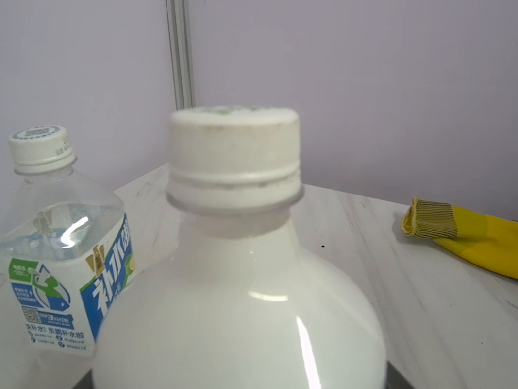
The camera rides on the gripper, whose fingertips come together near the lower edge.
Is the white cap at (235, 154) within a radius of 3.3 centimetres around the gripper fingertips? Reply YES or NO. NO
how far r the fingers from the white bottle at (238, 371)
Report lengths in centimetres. The gap is 4.0 centimetres.
